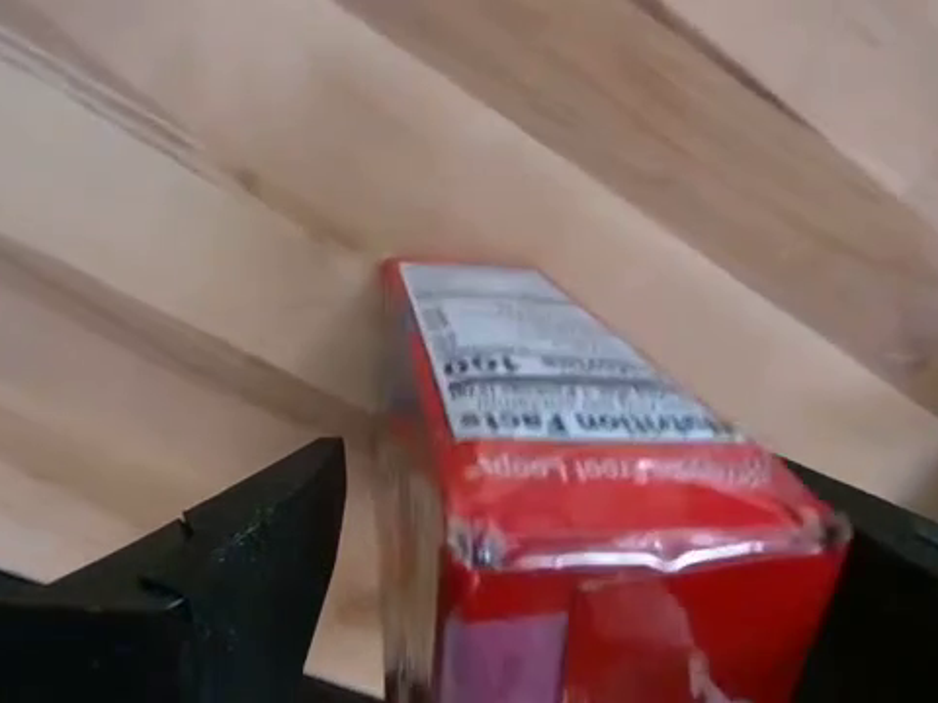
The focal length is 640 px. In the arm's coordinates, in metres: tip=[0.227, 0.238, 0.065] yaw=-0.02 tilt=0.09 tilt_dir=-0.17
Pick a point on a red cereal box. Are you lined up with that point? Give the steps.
Red cereal box: at (612, 547)
Going straight down, the gripper lands at: (534, 459)
Gap right in the picture ≈ -0.001 m
Gap up in the picture ≈ 0.019 m (as if seen from straight overhead; perspective puts the point's pixel below the landing spot)
Picture right, in the arm's axes = (cos(yaw), sin(yaw)) = (cos(-0.02), sin(-0.02)) = (1.000, -0.020)
Picture up, in the arm's axes = (-sin(yaw), cos(yaw)) = (0.020, 1.000)
Move = gap right × picture right + gap up × picture up = -0.001 × (1.000, -0.020) + 0.019 × (0.020, 1.000) = (-0.001, 0.019) m
New position = tip + move = (0.227, 0.238) + (-0.001, 0.019) = (0.226, 0.257) m
Distance to move = √((-0.001)² + 0.019²) = 0.019 m
Lined up (within 0.02 m)? 0.019 < 0.02, so yes
